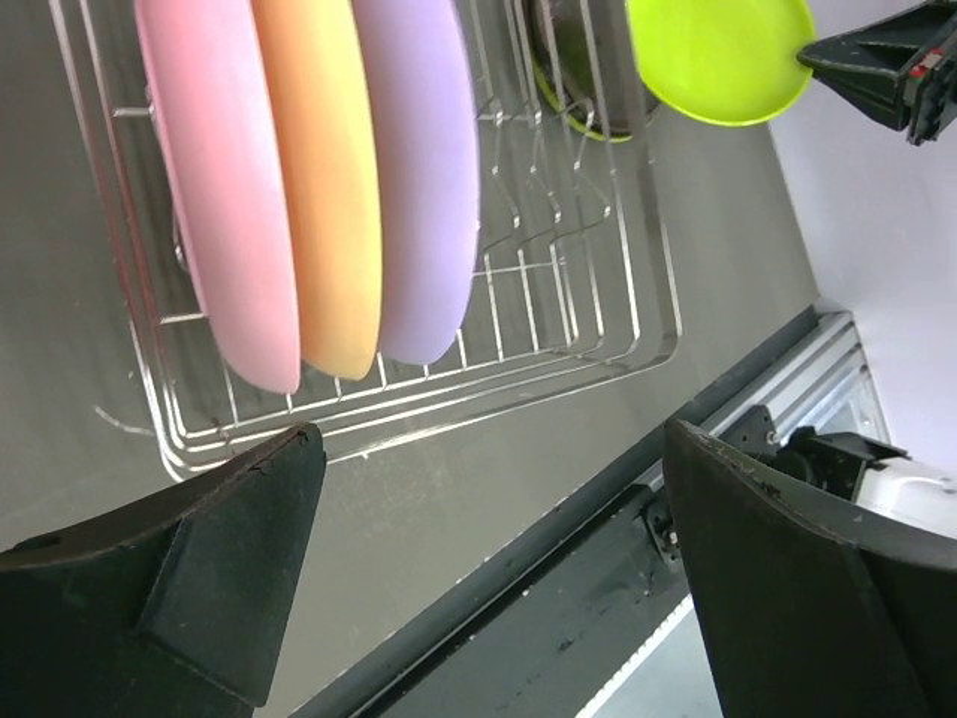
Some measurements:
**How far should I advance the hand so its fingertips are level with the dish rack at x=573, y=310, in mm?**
257 mm

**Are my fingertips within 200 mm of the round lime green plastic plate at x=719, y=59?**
nope

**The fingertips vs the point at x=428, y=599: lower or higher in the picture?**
higher

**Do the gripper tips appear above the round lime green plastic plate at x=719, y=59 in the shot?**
nope

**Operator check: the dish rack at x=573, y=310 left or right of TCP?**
right

